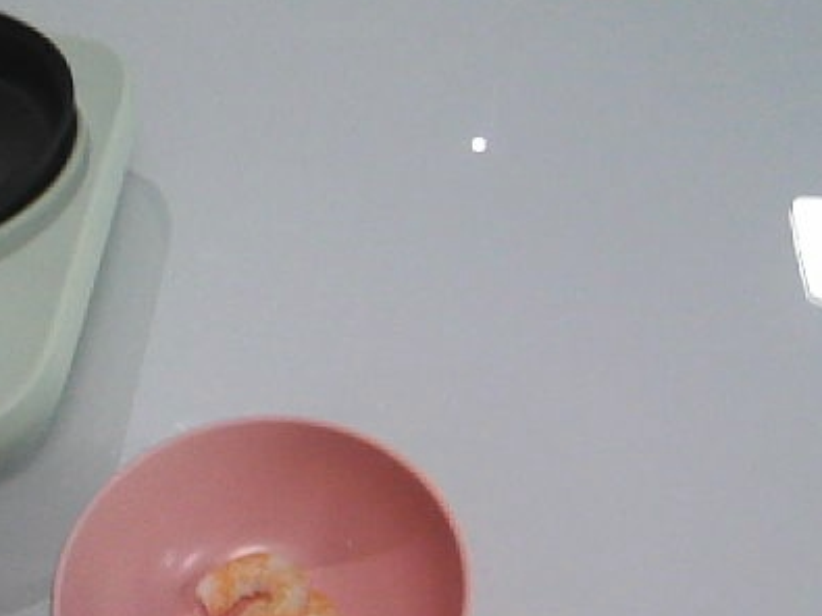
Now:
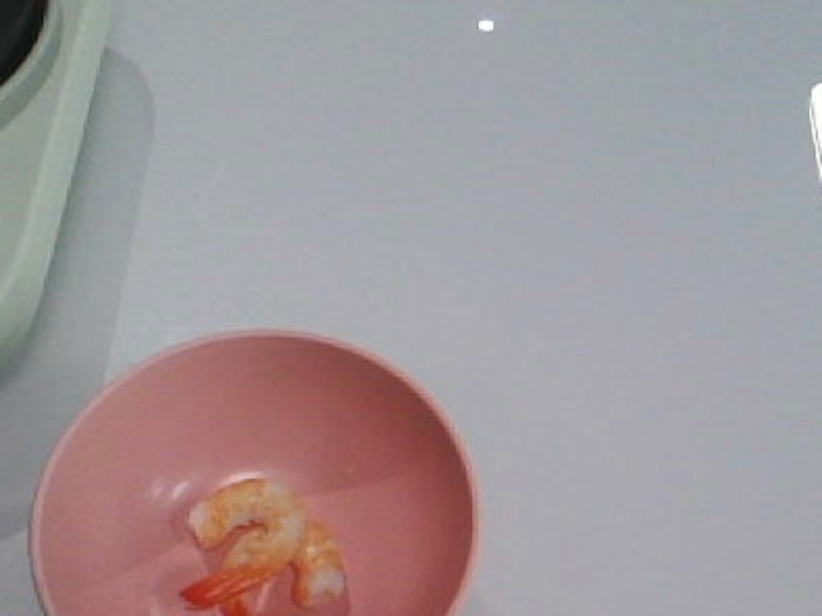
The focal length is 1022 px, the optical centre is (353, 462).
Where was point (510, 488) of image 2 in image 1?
[500, 564]
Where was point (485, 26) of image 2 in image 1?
[478, 145]
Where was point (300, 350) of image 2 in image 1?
[304, 434]
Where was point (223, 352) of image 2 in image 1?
[233, 435]
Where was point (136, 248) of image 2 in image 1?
[150, 343]
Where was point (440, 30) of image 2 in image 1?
[431, 148]
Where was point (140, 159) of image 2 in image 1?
[155, 262]
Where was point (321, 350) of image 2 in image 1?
[323, 433]
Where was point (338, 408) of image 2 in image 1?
[338, 488]
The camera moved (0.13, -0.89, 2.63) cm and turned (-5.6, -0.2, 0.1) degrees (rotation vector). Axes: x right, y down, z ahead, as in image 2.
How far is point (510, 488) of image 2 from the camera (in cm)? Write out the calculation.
In image 1: (500, 564)
Lens distortion: small
With the camera's turn undone = (500, 564) rotated by (5.6, 0.2, -0.1) degrees = (503, 464)
Parallax in y = 464 - 488 = -24 px
Pixels from centre = 464 - 462 = 2 px
Depth = (focal length * move down - pixels from centre * move ahead) / parallax = (1022 * (-0.89) - 2 * 2.63) / (-24) = (-909.58 - 5.26) / (-24) = -914.84 / (-24) = 38.1 cm
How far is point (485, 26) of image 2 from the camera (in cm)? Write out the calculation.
In image 1: (478, 145)
Lens distortion: small
With the camera's turn undone = (478, 145) rotated by (5.6, 0.2, -0.1) degrees = (486, 31)
Parallax in y = 31 - 26 = 5 px, too small to triangulate
Estimated depth: about 51.5 cm
